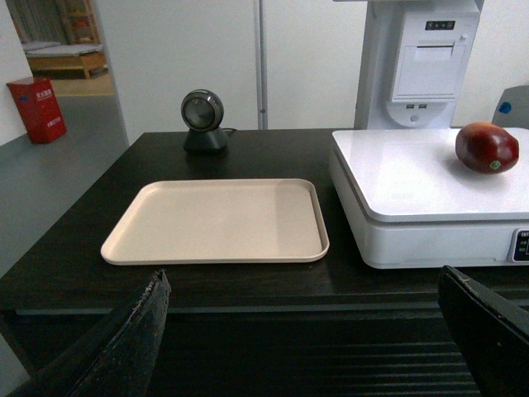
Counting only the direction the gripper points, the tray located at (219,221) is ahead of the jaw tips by 0.354m.
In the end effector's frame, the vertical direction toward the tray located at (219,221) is down.
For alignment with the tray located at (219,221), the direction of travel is left.
